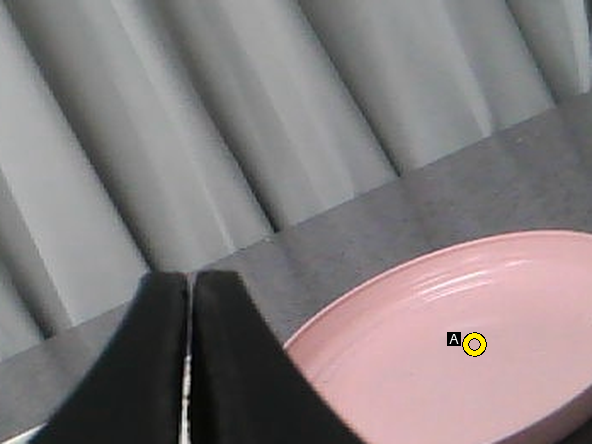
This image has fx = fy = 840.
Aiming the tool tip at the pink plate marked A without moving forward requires 0.146 meters right and 0.189 meters down.
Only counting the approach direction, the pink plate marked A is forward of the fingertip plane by 0.259 meters.
